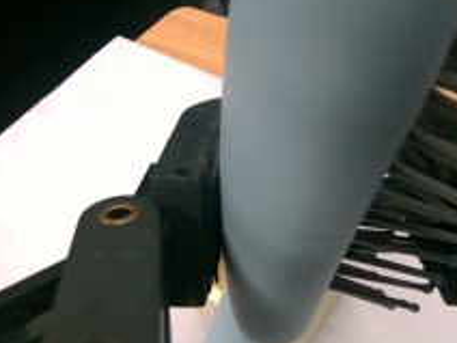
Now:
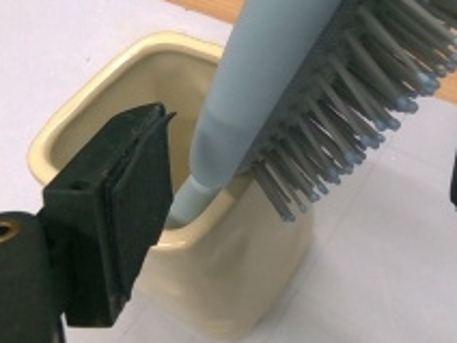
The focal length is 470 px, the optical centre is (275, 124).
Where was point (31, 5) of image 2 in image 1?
[114, 82]
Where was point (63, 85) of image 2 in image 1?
[144, 154]
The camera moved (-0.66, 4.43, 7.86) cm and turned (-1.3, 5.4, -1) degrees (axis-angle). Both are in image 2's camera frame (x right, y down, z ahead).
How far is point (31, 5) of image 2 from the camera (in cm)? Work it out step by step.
Same point in image 1: (114, 82)
Lens distortion: small
With the camera's turn undone = (114, 82) rotated by (1.3, -5.4, 1) degrees = (63, 66)
Shift in y = 66 - 5 = 61 px
Pixels from centre = 66 - 124 = -58 px
Depth = (focal length * move down - pixels from centre * move ahead) / shift = (470 * 4.43 - (-58) * 7.86) / 61 = (2082.1 - (-455.88)) / 61 = 2537.98 / 61 = 41.6 cm
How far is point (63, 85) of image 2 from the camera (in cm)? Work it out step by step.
Same point in image 1: (144, 154)
Lens distortion: small
With the camera's turn undone = (144, 154) rotated by (1.3, -5.4, 1) degrees = (95, 141)
Shift in y = 141 - 85 = 56 px
Pixels from centre = 141 - 124 = 17 px
Depth = (focal length * move down - pixels from centre * move ahead) / shift = (470 * 4.43 - 17 * 7.86) / 56 = (2082.1 - 133.62) / 56 = 1948.48 / 56 = 34.8 cm
